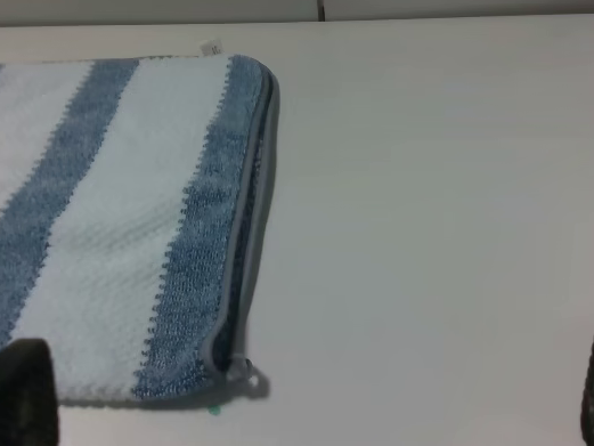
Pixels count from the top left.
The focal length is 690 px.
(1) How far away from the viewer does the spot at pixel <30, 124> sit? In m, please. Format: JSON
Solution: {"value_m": 0.586}
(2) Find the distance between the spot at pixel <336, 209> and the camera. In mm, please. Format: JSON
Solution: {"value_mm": 500}
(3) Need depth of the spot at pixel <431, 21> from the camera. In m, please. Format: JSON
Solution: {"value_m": 0.646}
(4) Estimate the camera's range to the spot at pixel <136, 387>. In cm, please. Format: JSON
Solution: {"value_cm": 40.4}
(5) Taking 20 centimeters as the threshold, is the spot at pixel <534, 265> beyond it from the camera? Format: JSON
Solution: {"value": true}
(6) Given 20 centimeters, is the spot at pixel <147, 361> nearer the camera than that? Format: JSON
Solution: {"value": false}
